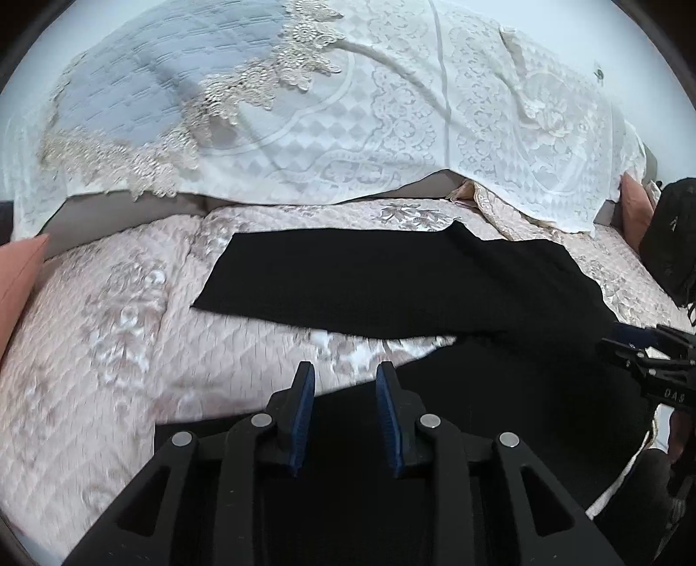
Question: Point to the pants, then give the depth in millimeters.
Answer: (x=392, y=279), 295 millimeters

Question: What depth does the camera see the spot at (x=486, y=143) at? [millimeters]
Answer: 437 millimeters

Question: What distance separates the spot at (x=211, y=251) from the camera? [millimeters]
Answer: 358 millimeters

